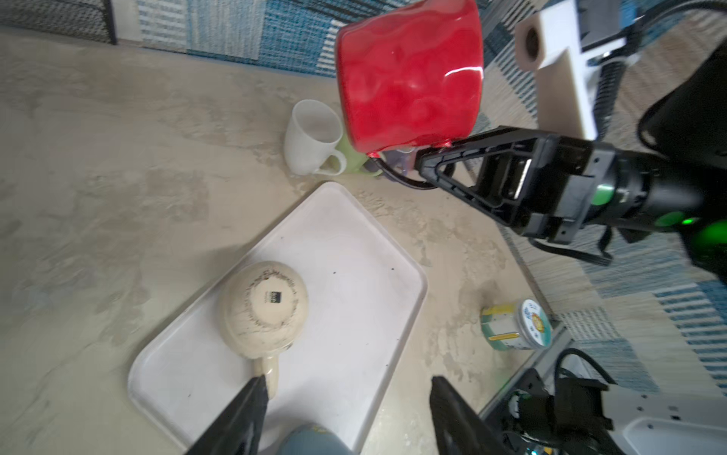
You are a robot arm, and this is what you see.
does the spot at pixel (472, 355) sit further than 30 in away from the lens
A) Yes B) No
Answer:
B
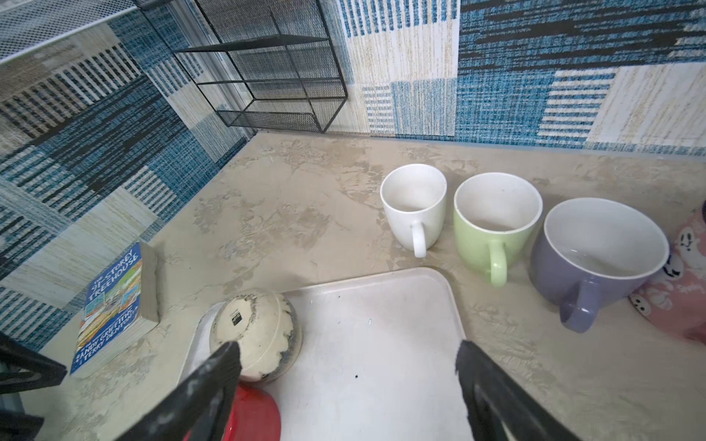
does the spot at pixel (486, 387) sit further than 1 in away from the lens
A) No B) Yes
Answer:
B
